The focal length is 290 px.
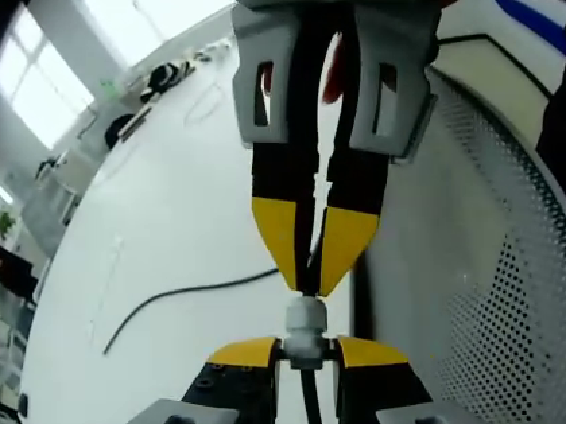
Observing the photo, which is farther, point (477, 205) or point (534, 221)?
point (477, 205)

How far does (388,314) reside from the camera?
274 millimetres

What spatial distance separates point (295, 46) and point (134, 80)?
9.898 ft

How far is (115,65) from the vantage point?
2.254 metres

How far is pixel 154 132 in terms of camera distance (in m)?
1.028

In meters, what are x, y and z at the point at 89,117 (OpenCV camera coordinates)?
(-2.362, -1.117, 2.735)

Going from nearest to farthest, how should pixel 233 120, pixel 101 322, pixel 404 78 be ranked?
pixel 404 78, pixel 101 322, pixel 233 120

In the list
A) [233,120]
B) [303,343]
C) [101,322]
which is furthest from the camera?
[233,120]

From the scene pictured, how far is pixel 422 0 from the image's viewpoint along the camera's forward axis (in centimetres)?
6.7

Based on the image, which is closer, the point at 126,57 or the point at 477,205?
the point at 477,205

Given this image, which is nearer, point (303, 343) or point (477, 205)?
point (303, 343)

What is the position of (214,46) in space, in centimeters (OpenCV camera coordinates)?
(-38.1, -88.4, 131.7)

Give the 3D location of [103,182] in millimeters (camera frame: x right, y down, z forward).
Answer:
(-763, -122, 1029)

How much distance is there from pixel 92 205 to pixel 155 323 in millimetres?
772

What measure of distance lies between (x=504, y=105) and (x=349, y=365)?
5.896 ft

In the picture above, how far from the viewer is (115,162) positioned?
1095 mm

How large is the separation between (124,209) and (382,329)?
2.495ft

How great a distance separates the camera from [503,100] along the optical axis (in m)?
1.217

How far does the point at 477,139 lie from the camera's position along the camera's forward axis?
4.67 inches

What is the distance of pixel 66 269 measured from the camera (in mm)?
770

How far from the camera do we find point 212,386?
0.073 m

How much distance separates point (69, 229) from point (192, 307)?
0.945 meters

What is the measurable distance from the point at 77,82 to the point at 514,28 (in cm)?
418.9
